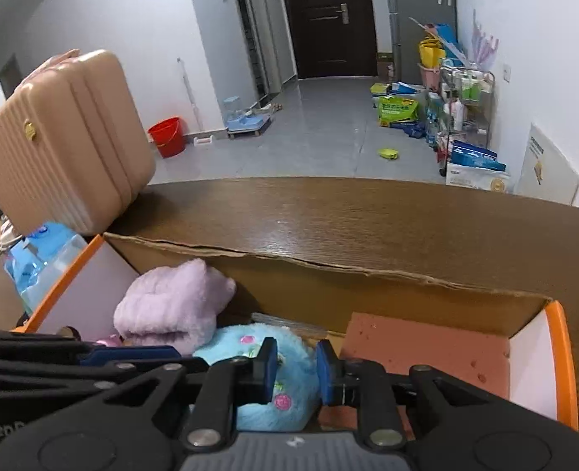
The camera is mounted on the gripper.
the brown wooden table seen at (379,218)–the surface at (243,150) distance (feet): 7.4
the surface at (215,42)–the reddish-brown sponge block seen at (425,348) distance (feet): 9.3
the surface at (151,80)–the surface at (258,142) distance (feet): 3.9
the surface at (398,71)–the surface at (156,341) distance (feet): 9.2
